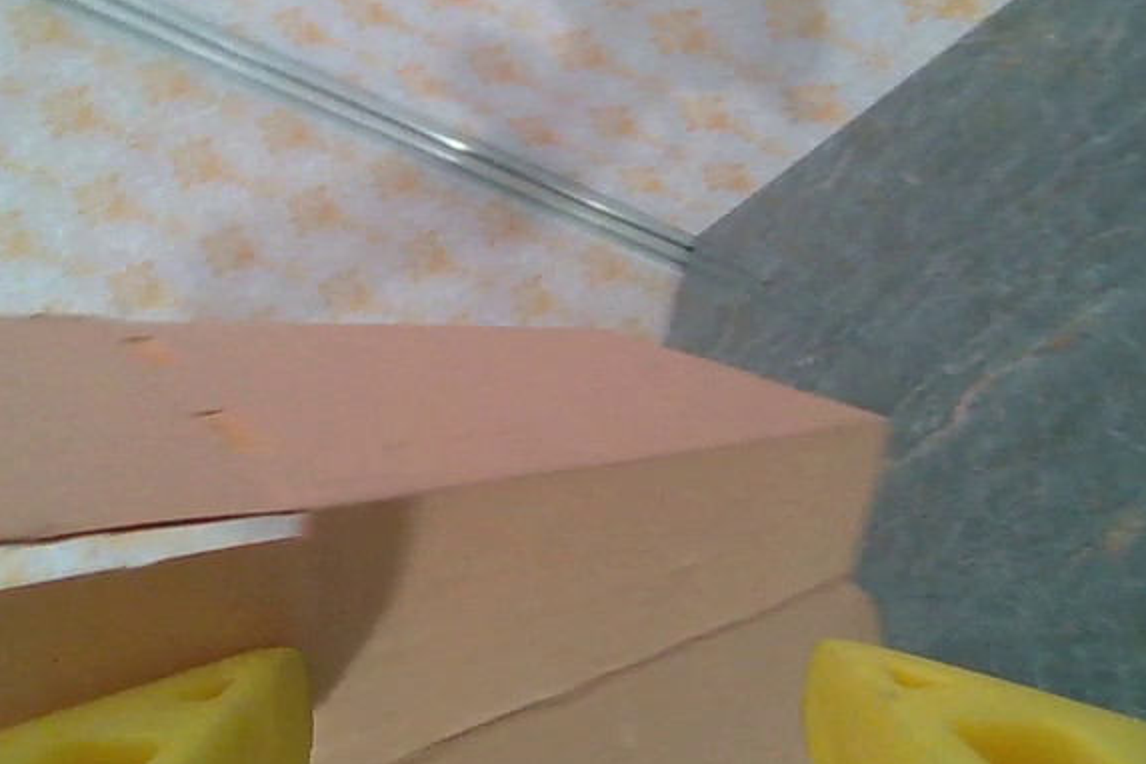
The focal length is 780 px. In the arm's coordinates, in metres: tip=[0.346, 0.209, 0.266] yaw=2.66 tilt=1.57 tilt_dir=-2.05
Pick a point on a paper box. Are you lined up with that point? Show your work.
Paper box: pixel (563, 579)
Going straight down, the gripper lands at: (553, 677)
Error right in the image ≈ -0.008 m
Error up in the image ≈ 0.030 m
Image right, in the arm's axes = (cos(yaw), sin(yaw)) = (cos(2.66), sin(2.66)) = (-0.886, 0.463)
Image up, in the arm's axes = (-sin(yaw), cos(yaw)) = (-0.463, -0.886)
Move = error right × image right + error up × image up = -0.008 × (-0.886, 0.463) + 0.030 × (-0.463, -0.886) = (-0.007, -0.030) m
New position = tip + move = (0.346, 0.209) + (-0.007, -0.030) = (0.339, 0.179) m
Length of the move = √((-0.007)² + (-0.030)²) = 0.031 m
Lined up (within 0.02 m)? 0.031 ≥ 0.02, so no
